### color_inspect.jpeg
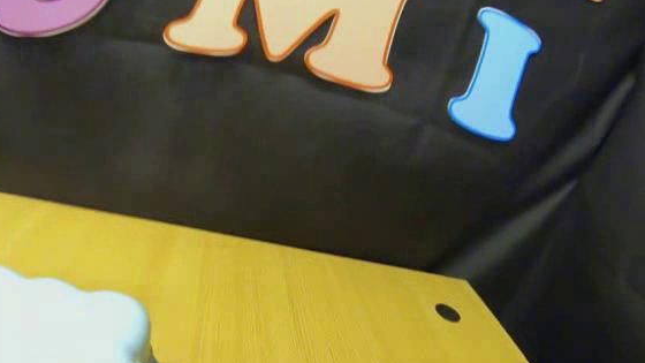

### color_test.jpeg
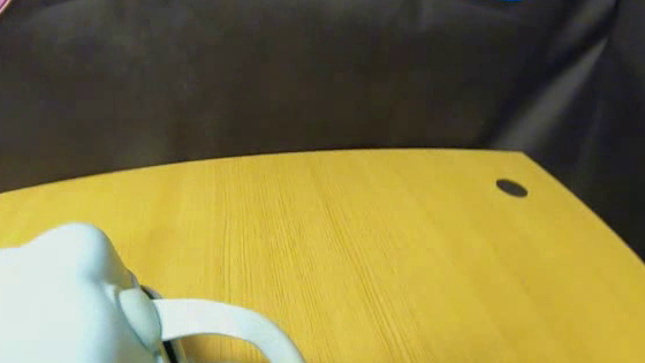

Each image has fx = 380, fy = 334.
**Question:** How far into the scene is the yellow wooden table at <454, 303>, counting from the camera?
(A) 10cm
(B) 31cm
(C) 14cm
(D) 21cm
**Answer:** B

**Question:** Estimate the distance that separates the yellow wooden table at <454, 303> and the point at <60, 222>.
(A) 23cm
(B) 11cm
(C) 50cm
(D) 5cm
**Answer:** C

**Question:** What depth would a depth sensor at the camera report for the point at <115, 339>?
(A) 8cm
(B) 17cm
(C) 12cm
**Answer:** C

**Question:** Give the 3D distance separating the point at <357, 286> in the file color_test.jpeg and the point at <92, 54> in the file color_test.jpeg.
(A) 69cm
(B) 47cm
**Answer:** B

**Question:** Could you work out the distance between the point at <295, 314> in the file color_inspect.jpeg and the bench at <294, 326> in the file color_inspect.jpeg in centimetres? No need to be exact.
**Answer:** 3cm

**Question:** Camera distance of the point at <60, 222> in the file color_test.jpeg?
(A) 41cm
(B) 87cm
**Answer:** A

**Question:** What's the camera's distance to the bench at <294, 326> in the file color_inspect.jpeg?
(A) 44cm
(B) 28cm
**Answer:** A

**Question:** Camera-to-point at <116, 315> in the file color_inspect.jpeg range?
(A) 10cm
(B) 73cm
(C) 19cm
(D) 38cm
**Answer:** C

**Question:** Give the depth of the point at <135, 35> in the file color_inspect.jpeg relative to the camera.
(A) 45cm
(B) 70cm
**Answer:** A

